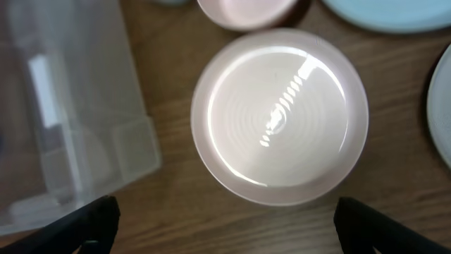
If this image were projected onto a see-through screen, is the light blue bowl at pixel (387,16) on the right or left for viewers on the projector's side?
right
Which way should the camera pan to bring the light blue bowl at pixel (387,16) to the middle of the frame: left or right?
right
